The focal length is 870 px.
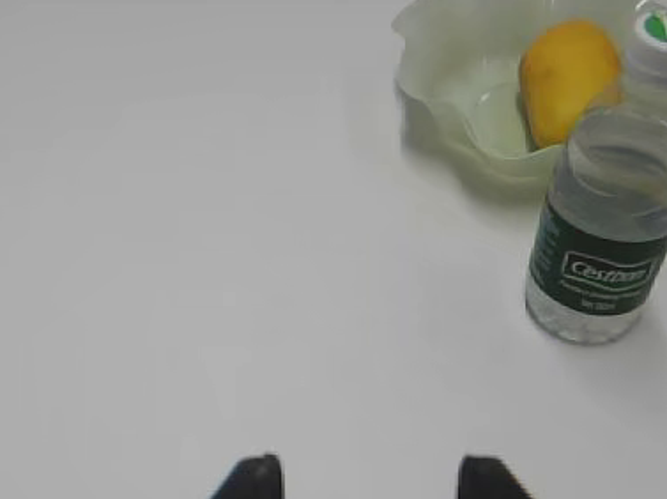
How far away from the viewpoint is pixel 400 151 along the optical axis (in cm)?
56.2

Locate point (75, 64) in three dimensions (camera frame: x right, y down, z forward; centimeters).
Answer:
(-18.0, -12.9, 62.0)

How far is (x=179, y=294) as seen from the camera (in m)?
0.47

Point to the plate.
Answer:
(446, 38)

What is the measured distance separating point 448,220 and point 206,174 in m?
0.15

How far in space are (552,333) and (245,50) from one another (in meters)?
0.32

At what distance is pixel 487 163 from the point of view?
1.685ft

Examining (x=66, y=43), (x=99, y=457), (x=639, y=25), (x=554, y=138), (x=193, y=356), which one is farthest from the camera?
(x=66, y=43)

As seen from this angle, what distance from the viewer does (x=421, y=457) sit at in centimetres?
40.1

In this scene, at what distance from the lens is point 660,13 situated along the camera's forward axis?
357mm

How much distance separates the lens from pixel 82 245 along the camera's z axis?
494 millimetres

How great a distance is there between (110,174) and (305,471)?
0.787ft

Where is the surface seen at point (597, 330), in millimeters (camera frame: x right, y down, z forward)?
(134, 41, 439)

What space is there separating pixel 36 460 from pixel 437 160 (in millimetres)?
300

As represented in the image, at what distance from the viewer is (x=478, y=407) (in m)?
0.42

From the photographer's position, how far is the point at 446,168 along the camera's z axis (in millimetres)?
550

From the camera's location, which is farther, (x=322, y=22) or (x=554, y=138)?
(x=322, y=22)

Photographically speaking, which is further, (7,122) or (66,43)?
(66,43)
